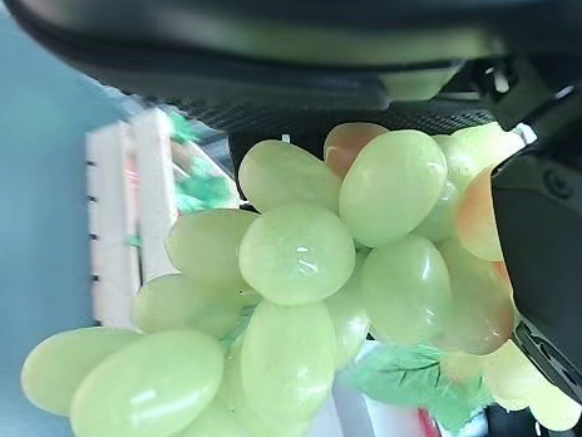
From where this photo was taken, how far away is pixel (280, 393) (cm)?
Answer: 7.6 centimeters.
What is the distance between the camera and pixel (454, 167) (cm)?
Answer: 9.8 centimeters.
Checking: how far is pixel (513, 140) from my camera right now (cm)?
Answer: 9.8 centimeters.
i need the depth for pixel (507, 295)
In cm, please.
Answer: 8.3 centimeters.
